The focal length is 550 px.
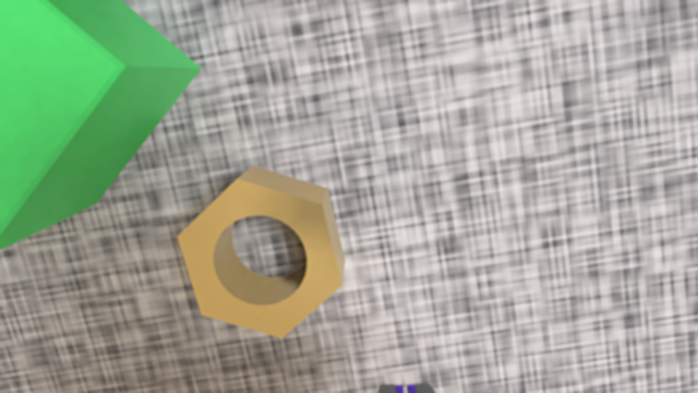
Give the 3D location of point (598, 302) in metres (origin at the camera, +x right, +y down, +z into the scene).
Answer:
(0.074, 0.032, 0.164)

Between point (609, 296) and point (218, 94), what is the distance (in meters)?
0.13

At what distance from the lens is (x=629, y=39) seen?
148 mm

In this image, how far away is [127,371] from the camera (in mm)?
174

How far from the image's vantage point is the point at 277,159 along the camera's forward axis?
158mm

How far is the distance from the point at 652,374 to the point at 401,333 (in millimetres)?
78

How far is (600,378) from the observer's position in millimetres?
170

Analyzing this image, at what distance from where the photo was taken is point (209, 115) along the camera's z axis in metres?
0.16

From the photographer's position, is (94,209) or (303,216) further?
(94,209)

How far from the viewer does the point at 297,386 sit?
173 mm

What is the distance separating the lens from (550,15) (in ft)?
0.48

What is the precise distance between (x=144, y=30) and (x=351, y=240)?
0.260 ft

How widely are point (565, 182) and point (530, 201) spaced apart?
11 mm

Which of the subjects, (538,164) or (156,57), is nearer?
(156,57)

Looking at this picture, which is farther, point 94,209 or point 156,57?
point 94,209

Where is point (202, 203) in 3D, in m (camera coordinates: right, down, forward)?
(-0.043, 0.002, 0.162)

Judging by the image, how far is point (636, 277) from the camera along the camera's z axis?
0.532ft
